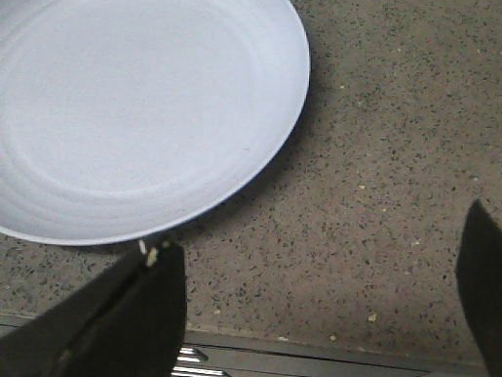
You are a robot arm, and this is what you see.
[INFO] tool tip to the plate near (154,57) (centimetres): 26
